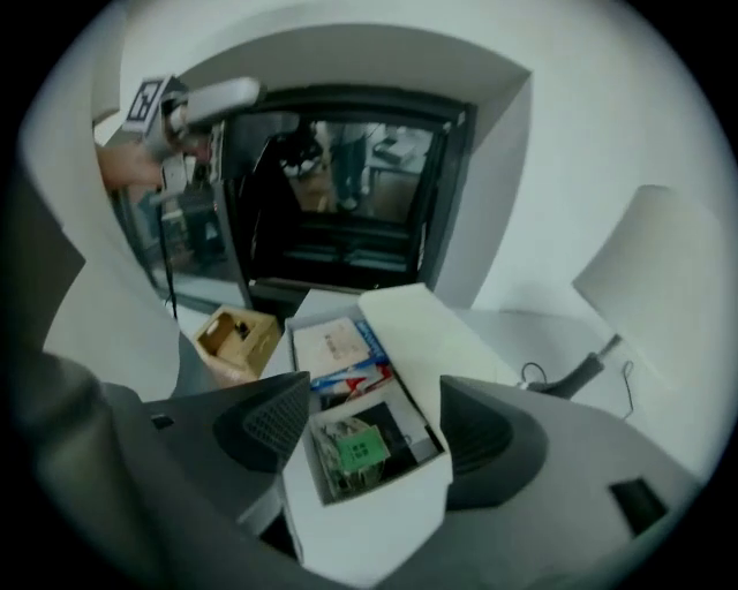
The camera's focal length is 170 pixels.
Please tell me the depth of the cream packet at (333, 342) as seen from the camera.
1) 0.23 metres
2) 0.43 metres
1
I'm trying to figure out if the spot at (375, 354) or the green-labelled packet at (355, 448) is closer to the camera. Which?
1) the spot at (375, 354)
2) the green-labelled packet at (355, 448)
2
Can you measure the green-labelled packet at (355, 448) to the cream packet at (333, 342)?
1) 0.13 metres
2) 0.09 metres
1
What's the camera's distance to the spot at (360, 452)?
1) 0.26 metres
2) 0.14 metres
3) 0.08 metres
2
